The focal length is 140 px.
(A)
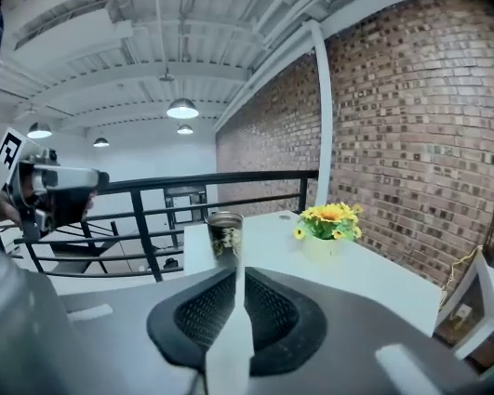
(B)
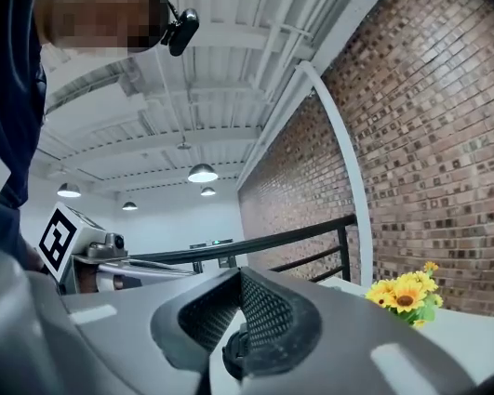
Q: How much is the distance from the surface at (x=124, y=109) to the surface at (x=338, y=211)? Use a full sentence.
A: A straight line from the surface at (x=124, y=109) to the surface at (x=338, y=211) would be 2.61m long.
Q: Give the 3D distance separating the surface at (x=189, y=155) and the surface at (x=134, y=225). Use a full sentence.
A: A straight line from the surface at (x=189, y=155) to the surface at (x=134, y=225) would be 3.16m long.
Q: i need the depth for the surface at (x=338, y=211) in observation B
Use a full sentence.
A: The range from the camera to the surface at (x=338, y=211) in observation B is 1.21m.
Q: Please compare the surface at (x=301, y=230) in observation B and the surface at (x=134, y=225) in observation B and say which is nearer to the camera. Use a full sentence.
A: Looking at the surface at (x=301, y=230) in observation B and the surface at (x=134, y=225) in observation B, the camera sits closer to the surface at (x=301, y=230) in observation B.
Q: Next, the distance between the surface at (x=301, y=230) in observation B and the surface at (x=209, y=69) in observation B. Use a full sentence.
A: In the real scene, the surface at (x=301, y=230) in observation B and the surface at (x=209, y=69) in observation B are separated by 2.01m, point to point.
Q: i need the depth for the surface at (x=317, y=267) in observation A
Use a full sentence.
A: The estimated depth of the surface at (x=317, y=267) in observation A from the camera is 0.35m.
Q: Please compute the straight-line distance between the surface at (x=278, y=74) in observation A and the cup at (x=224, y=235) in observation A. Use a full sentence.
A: The 3D distance between the surface at (x=278, y=74) in observation A and the cup at (x=224, y=235) in observation A comes to 2.24m.
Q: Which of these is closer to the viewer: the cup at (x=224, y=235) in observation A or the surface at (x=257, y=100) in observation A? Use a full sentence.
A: Between the cup at (x=224, y=235) in observation A and the surface at (x=257, y=100) in observation A, the lens is nearest to the cup at (x=224, y=235) in observation A.
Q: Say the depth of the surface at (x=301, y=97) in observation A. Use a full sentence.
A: Along the camera's viewing axis, the surface at (x=301, y=97) in observation A is 1.33m out.
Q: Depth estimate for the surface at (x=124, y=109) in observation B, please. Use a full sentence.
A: The estimated depth of the surface at (x=124, y=109) in observation B from the camera is 1.16m.
